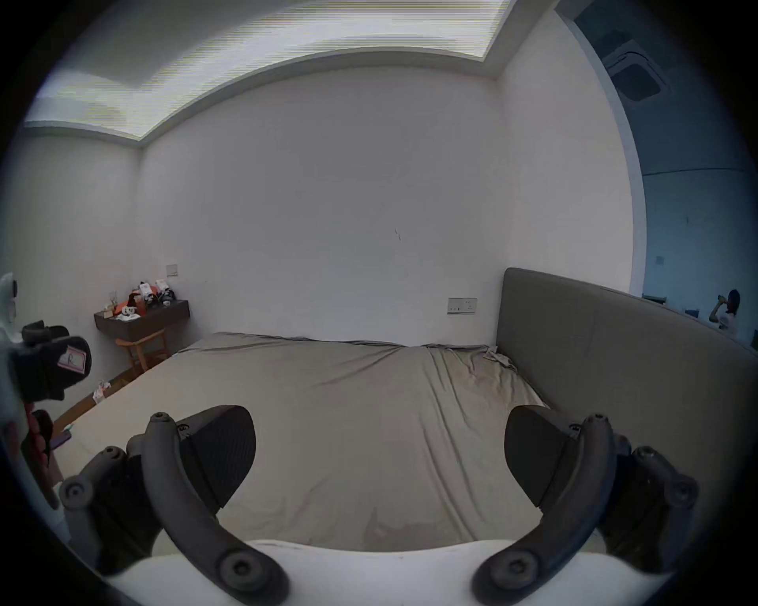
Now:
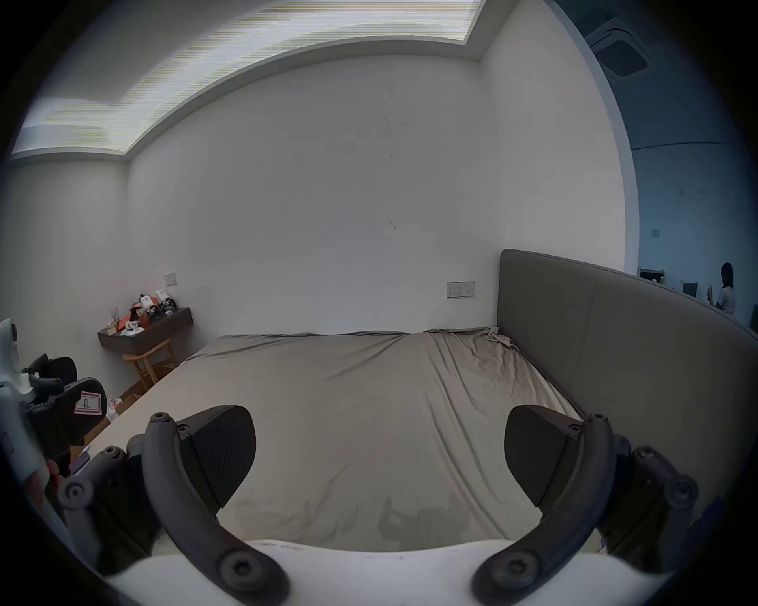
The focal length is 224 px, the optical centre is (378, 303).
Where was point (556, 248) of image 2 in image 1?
[560, 269]
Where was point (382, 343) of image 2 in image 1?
[378, 354]
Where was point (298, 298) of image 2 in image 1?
[297, 302]
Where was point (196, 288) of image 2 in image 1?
[196, 281]
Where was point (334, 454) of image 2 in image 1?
[319, 461]
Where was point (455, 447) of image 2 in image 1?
[444, 465]
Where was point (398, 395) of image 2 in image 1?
[389, 407]
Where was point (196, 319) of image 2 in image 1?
[193, 313]
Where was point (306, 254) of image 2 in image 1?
[309, 257]
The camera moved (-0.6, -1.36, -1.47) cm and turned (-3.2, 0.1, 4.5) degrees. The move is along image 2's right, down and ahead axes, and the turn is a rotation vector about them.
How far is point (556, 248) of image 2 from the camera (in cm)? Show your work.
Match in image 1: (560, 269)
Lens distortion: too large to triangulate
Depth ≈ 84.2 cm
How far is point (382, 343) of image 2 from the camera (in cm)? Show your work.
Match in image 1: (378, 354)
Lens distortion: small
Corrected for the turn = (378, 354) rotated by (3.2, -0.1, -4.5) degrees = (381, 341)
Disparity in y = 341 − 343 = -2 px, too small to triangulate
Depth ≈ 125.6 cm
